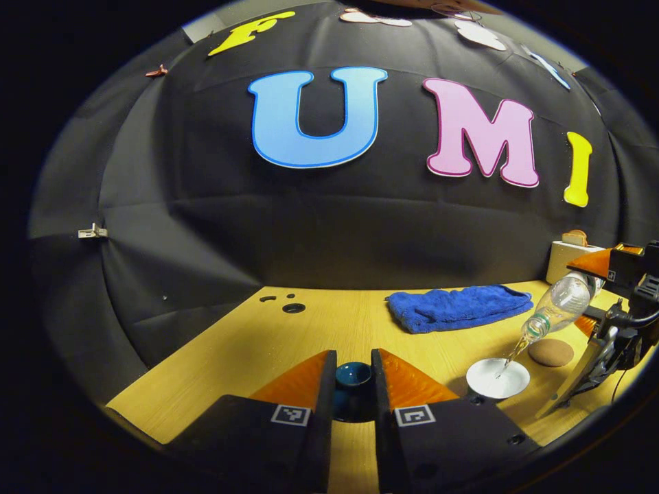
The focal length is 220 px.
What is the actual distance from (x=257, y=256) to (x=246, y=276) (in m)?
0.09

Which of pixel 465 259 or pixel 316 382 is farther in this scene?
pixel 465 259

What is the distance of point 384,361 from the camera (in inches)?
4.52

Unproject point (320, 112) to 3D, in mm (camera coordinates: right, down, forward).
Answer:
(-29, -345, 410)

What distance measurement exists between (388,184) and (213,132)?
1.517 feet

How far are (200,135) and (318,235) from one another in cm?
44.5

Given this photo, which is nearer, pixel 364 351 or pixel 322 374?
pixel 322 374

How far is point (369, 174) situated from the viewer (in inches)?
18.08

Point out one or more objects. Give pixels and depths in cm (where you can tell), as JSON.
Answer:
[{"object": "dark teacup lid", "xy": [353, 376], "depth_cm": 11.0}, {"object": "worktop", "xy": [349, 322], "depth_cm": 43.9}, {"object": "open teacup", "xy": [498, 379]}, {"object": "coaster", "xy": [551, 352]}]

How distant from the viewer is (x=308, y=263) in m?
0.58

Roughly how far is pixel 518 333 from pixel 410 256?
34.1 centimetres

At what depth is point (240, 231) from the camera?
54.3 centimetres

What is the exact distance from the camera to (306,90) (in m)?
0.39

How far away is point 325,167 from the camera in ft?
1.51

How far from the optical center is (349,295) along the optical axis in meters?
0.58

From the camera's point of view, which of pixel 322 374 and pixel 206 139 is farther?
pixel 206 139

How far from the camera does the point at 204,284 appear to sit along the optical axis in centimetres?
56.8

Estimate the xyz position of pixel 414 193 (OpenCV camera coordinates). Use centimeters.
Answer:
(19.3, -14.0, 46.1)
